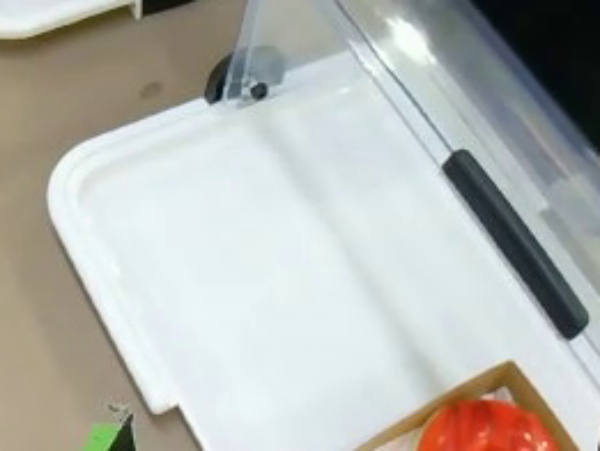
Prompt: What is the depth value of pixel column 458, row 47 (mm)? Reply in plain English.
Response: Pixel column 458, row 47 is at a depth of 414 millimeters.

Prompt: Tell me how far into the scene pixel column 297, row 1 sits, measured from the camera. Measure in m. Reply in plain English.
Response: Relative to the camera, pixel column 297, row 1 sits at a depth of 0.483 meters.

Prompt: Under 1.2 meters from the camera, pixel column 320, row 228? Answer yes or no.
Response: Yes.

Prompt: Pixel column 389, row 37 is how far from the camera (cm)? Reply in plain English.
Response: Pixel column 389, row 37 appears at a camera distance of 40.0 centimeters.

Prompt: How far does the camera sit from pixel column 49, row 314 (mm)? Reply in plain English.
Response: Looking through the camera, pixel column 49, row 314 is about 494 millimeters away.

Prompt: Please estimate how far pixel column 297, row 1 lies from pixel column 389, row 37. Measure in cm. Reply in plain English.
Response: The distance from pixel column 297, row 1 to pixel column 389, row 37 is 10.3 centimeters.

